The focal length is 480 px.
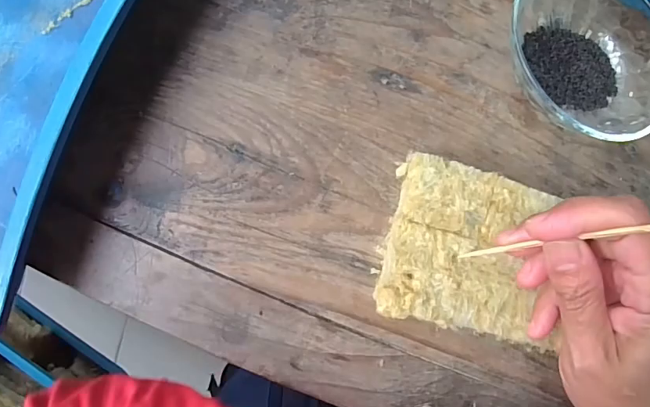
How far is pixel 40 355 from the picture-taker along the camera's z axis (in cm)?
42.9

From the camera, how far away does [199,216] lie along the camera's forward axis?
0.226 m

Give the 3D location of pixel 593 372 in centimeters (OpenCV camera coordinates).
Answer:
(10.2, 6.1, 15.4)

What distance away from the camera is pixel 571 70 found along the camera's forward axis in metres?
0.224

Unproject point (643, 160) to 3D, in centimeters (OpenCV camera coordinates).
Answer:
(18.0, -3.2, 23.1)

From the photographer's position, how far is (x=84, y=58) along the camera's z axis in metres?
0.181

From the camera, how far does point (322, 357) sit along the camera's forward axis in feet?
0.734

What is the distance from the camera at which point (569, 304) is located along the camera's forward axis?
15.8 cm

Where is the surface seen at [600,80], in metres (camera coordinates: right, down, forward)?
(0.144, -0.072, 0.221)

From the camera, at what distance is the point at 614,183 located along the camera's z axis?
0.757ft

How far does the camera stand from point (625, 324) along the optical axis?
15.2 cm

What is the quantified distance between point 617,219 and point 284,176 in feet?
0.484

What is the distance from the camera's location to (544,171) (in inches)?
9.09
